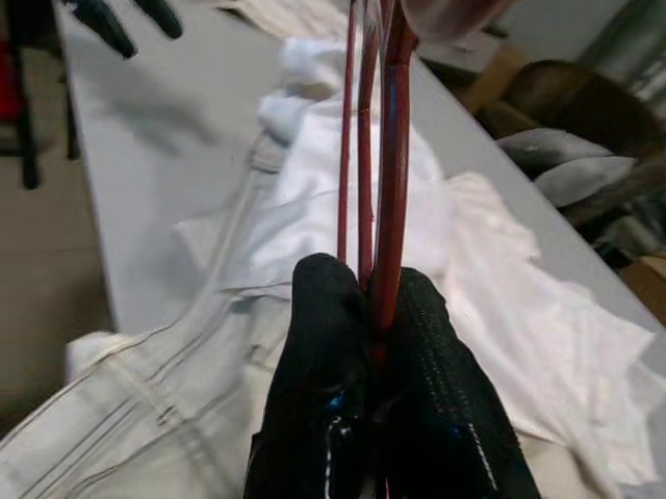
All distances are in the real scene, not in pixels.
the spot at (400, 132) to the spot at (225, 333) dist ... 25.2 cm
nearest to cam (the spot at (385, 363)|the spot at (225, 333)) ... The spot at (385, 363)
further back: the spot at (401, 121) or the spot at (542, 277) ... The spot at (542, 277)
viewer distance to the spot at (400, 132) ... 6.5 cm
